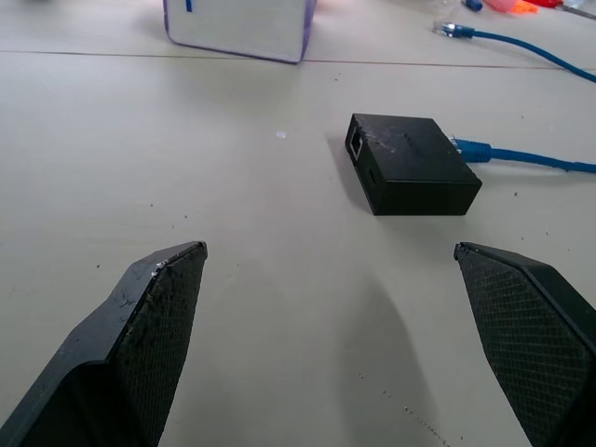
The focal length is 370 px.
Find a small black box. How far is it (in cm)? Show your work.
Location: (413, 172)
Opposite edges: (354, 164), (466, 164)
Size in pixels = 466 − 354 = 112 px
True size ≈ 4.8 cm
Depth = focal length × true size ÷ size in pixels = 370 × 4.8 ÷ 112 = 15.9 cm
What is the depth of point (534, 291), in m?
0.068
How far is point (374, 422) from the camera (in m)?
0.096
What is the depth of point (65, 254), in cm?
11.7
